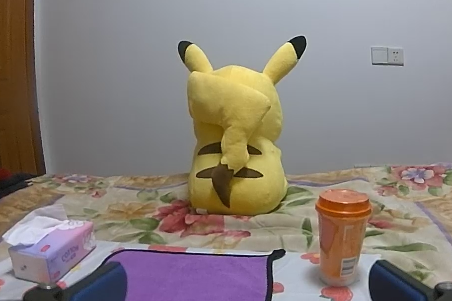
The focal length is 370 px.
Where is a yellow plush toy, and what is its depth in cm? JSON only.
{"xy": [235, 106], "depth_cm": 81.8}
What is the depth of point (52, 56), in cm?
190.4
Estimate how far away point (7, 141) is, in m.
1.710
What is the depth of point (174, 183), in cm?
115.1
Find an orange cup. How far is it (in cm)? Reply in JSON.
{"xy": [342, 209], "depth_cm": 50.5}
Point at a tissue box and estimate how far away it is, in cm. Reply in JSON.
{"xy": [42, 263], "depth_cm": 51.8}
